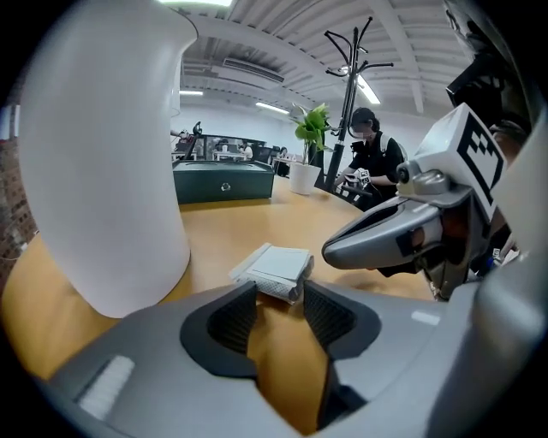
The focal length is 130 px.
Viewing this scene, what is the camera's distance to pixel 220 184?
261mm

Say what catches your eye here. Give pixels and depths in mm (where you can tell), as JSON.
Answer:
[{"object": "tea bag", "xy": [280, 263], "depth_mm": 117}, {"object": "teapot", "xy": [103, 162]}]

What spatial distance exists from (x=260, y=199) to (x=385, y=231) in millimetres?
282

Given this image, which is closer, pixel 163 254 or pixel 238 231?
pixel 163 254

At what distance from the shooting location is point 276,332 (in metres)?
0.082

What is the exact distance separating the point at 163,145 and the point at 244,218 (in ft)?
0.567

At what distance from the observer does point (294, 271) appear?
0.105 m

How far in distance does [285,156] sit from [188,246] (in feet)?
14.370

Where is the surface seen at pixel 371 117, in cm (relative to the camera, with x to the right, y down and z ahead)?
(64.9, -69.3, 63.4)

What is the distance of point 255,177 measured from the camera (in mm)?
298

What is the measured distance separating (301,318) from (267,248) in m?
0.080

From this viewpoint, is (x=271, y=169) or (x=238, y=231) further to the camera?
(x=271, y=169)

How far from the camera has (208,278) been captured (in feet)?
0.374

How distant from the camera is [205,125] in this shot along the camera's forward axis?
362.9 cm

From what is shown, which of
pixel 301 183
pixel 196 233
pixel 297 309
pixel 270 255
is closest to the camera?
pixel 297 309

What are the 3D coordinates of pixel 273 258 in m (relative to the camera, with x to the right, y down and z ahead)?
(-0.003, 0.041, 0.126)

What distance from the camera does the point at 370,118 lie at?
25.06 inches

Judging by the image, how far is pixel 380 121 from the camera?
216.8 cm
